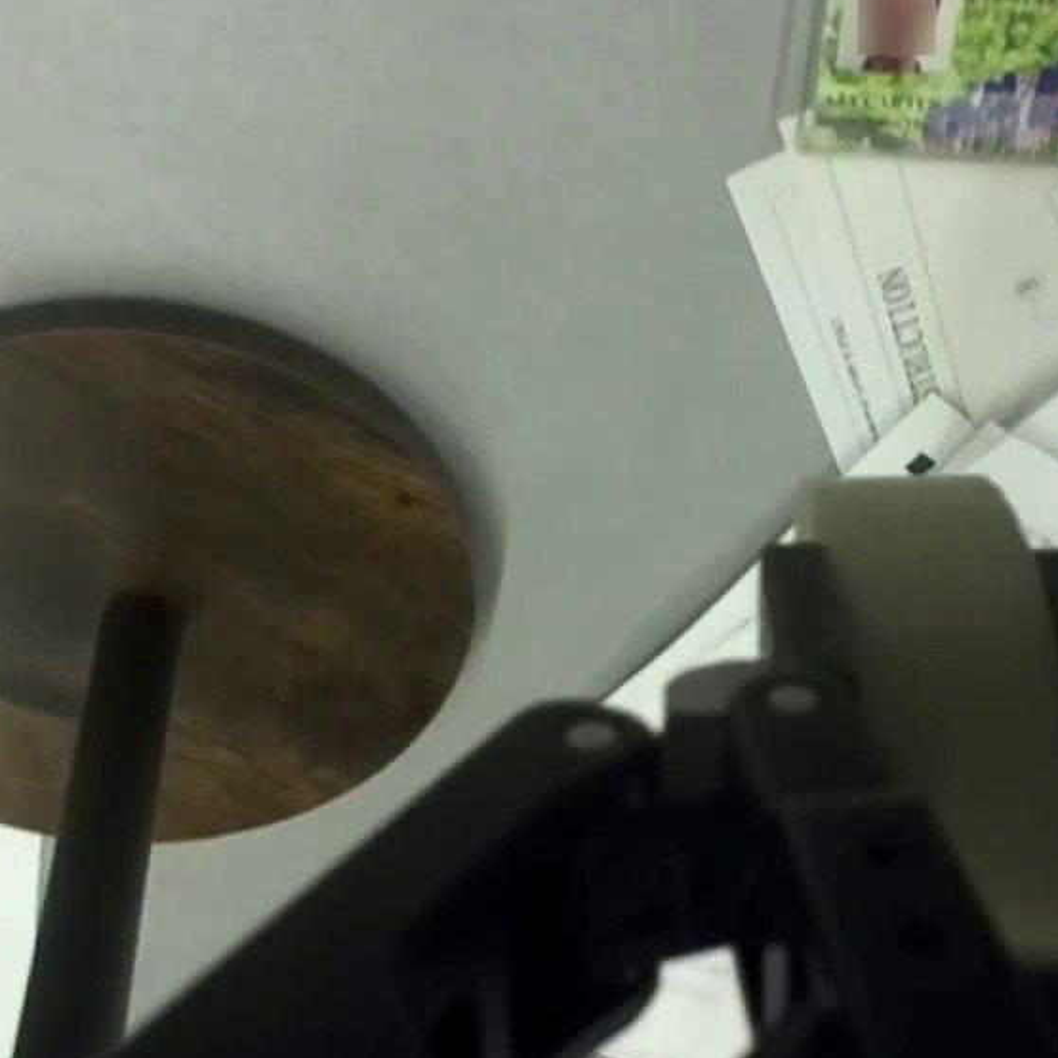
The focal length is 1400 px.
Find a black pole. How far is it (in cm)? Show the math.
Pixel: (73, 1017)
Edge pixels: (52, 865), (144, 883)
Size in the image = √((144 − 52)² + (883 − 865)²) = 94 px
Real size ≈ 1.8 cm
Depth = focal length × real size / size in the image = 1400 × 1.8 / 94 = 26.8 cm
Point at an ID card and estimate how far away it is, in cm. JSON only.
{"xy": [1013, 35], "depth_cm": 30.5}
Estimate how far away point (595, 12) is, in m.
0.298
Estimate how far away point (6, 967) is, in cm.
44.1
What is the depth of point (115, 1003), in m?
0.261
